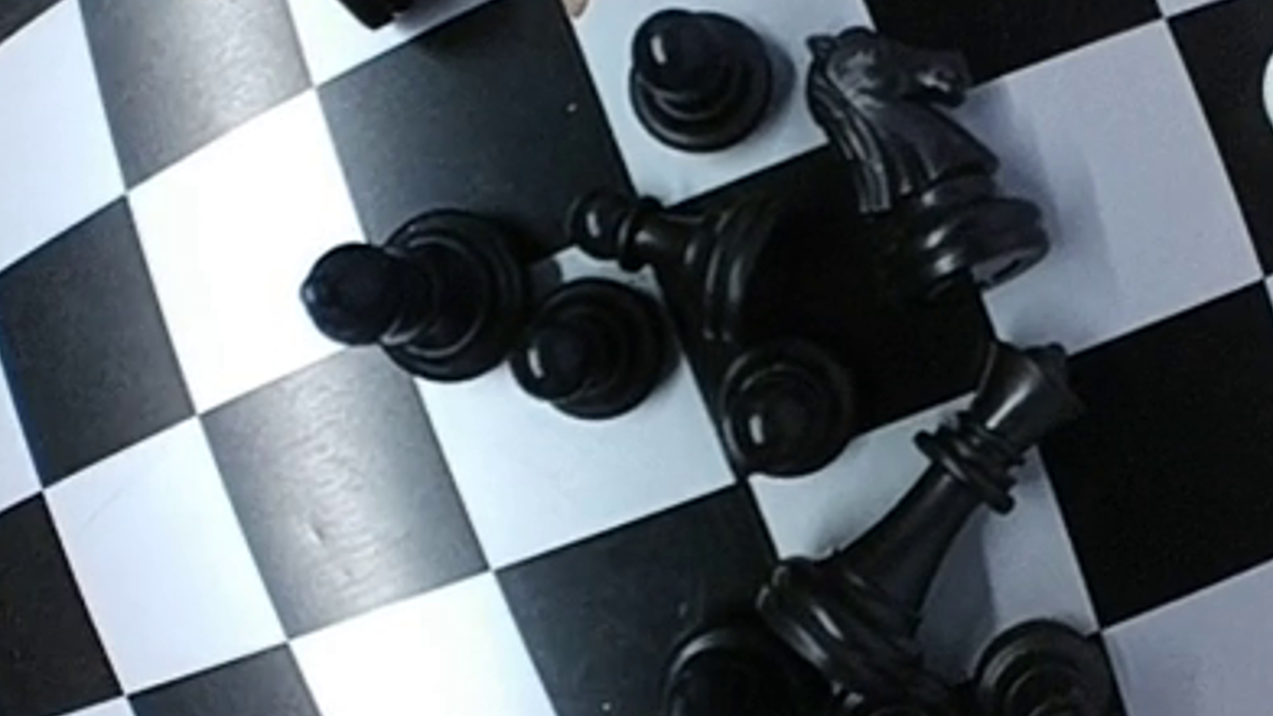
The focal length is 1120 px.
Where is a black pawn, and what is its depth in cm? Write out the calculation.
Location: (590, 353)
Opposite edges: (531, 317), (660, 382)
Size in pixels = √((660 − 531)² + (382 − 317)²) = 144 px
Actual size ≈ 1.6 cm
Depth = focal length × actual size ÷ size in pixels = 1120 × 1.6 ÷ 144 = 12.4 cm
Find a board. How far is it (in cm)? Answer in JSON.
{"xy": [294, 629], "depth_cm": 13.3}
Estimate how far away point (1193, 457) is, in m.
0.12
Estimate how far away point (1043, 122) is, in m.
0.12
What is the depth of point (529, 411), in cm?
12.8
